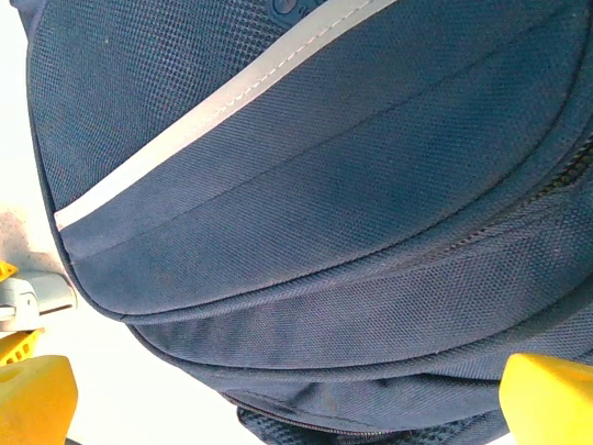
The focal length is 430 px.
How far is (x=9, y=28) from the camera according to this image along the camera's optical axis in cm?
41.0

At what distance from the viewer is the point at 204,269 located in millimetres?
142

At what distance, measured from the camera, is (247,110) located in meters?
0.123

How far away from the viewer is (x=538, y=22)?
0.260ft

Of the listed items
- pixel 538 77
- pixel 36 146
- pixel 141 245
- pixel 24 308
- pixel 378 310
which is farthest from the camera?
pixel 24 308

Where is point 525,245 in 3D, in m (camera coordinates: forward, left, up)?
(0.104, -0.055, -0.005)

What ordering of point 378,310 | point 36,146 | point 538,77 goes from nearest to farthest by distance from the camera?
1. point 538,77
2. point 378,310
3. point 36,146

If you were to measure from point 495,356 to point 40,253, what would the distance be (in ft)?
1.522

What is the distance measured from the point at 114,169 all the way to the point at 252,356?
0.092m

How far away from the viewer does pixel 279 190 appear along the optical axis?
121 mm

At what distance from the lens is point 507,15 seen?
8.2cm

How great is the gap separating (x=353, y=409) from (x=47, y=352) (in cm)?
43.0

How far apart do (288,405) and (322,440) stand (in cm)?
2.9

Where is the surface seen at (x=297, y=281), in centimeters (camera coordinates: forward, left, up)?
(12.2, 0.0, -1.7)

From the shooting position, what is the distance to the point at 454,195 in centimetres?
9.2

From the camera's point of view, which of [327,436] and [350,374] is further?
[327,436]

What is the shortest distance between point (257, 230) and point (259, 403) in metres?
0.123

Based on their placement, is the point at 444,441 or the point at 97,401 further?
the point at 97,401

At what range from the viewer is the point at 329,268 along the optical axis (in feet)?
0.375

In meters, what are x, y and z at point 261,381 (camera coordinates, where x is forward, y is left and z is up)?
(0.163, 0.013, -0.060)

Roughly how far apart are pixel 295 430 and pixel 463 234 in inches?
6.53

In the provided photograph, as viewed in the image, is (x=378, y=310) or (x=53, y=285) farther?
(x=53, y=285)

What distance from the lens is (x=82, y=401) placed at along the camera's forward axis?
449 mm
